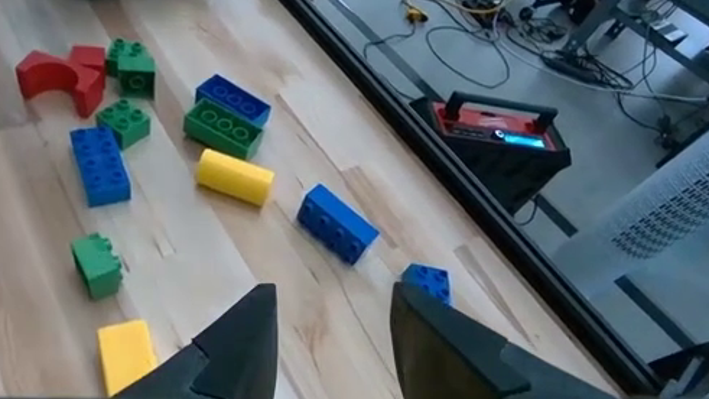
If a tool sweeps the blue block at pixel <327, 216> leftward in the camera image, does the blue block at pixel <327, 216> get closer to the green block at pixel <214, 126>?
Yes
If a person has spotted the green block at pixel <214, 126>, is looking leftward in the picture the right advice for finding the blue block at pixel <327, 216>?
No
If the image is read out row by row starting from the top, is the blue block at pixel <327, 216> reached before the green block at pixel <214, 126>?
No
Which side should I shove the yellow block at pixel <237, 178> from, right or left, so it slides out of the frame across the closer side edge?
Right
